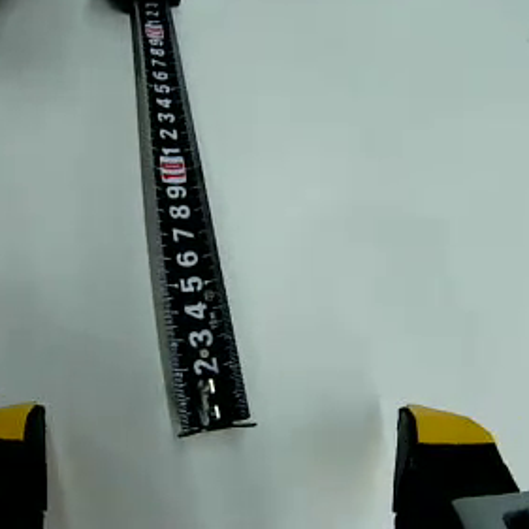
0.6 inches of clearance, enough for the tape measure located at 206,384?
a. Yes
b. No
b

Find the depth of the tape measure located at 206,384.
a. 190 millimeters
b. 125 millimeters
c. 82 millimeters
b

